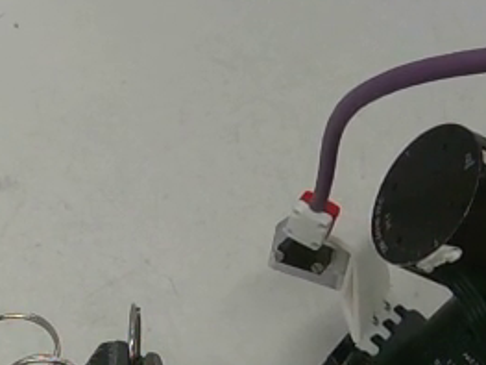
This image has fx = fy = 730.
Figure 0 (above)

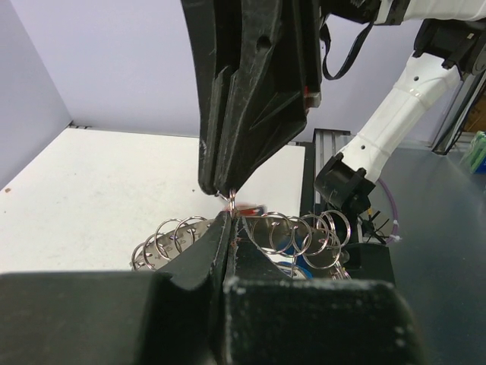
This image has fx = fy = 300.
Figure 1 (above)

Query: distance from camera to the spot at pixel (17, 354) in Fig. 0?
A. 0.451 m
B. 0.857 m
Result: A. 0.451 m
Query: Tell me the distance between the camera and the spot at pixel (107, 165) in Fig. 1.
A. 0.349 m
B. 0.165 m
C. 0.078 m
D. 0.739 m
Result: D. 0.739 m
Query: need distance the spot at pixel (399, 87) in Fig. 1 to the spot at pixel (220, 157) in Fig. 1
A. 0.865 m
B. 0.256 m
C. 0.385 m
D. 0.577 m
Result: C. 0.385 m
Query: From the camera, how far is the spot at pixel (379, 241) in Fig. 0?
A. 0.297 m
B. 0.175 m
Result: A. 0.297 m
